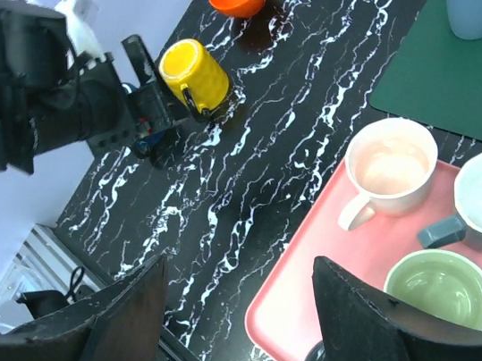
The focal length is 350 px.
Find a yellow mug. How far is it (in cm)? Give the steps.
Location: (191, 73)
Edge pixels: (169, 47), (218, 105)
Apparent span = sqrt((218 - 169)**2 + (105 - 47)**2) = 76 px
Physical span ~ 11.5 cm
Distance from the camera = focal length * physical span / apparent span = 350 * 11.5 / 76 = 53.0 cm
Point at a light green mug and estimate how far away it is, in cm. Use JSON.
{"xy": [435, 281], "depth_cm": 37.5}
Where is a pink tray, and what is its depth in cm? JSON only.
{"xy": [281, 321], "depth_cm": 44.4}
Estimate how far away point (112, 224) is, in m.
0.621
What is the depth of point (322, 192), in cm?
45.4
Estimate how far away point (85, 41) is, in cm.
35.2
